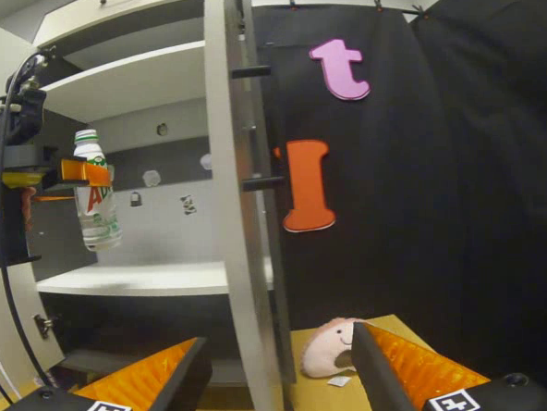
What's the depth to the pink plush toy at <330, 345>? Roughly is fine.
58 centimeters.
Tell me how far it is between the pink plush toy at <330, 345> and the spot at <346, 391>. Roughly is fine.
14 centimeters.
Which is more close to camera, the spot at <449, 367> or the spot at <262, 48>?
The spot at <449, 367>.
Depth to the spot at <467, 202>, please. Roughly is fine.
88 centimeters.
Along the viewing direction, how far away is the spot at <107, 291>? Roughly is fine.
46 centimeters.
Which lies at a shorter distance from the camera: the spot at <346, 391> or the spot at <374, 298>?
The spot at <346, 391>.
Estimate how far from the lens the spot at <338, 255> is. Roughly is fine.
93 centimeters.
